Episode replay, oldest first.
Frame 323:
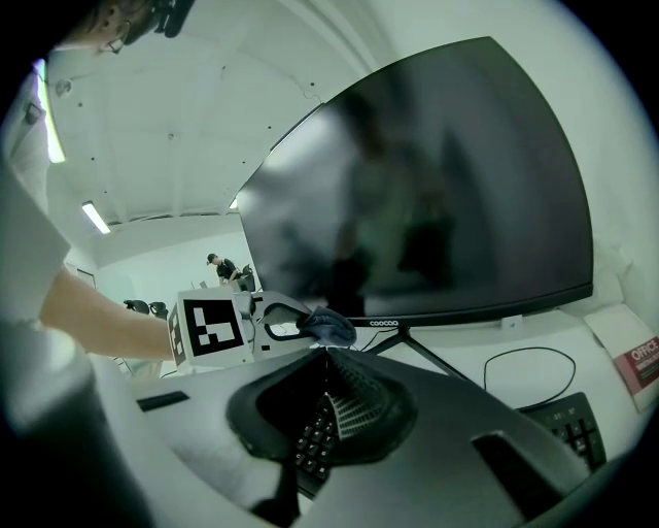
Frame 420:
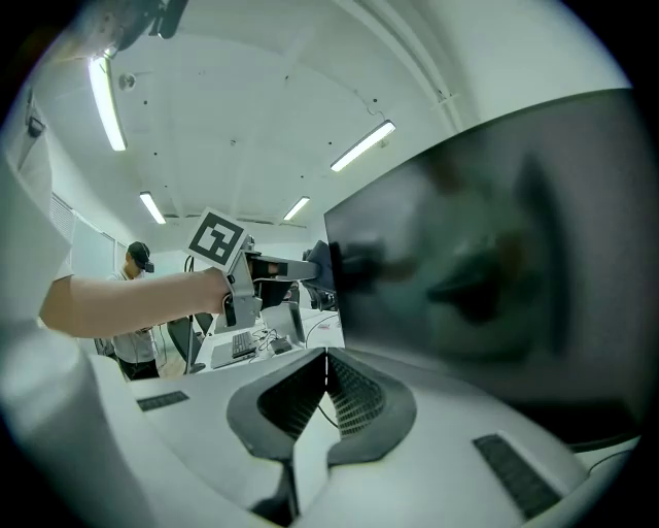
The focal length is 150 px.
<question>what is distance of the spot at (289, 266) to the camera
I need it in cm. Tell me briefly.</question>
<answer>Maybe 21.8 centimetres.</answer>
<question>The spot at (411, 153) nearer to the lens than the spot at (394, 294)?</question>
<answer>No.</answer>
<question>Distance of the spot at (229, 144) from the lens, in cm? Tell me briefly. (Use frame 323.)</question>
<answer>That's 212.6 centimetres.</answer>
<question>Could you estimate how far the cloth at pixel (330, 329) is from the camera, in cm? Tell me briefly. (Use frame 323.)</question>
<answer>Roughly 21.6 centimetres from the viewpoint.</answer>
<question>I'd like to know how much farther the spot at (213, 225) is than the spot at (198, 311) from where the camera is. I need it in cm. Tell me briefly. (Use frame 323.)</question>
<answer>399.0 centimetres, approximately.</answer>
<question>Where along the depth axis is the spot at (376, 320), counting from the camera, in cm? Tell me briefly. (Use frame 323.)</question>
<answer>Roughly 23.4 centimetres.</answer>
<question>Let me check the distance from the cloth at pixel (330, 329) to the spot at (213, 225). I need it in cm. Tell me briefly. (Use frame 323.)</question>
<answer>I get 549.5 centimetres.</answer>
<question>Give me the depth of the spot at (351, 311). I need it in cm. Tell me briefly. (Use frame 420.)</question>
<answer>24.1 centimetres.</answer>
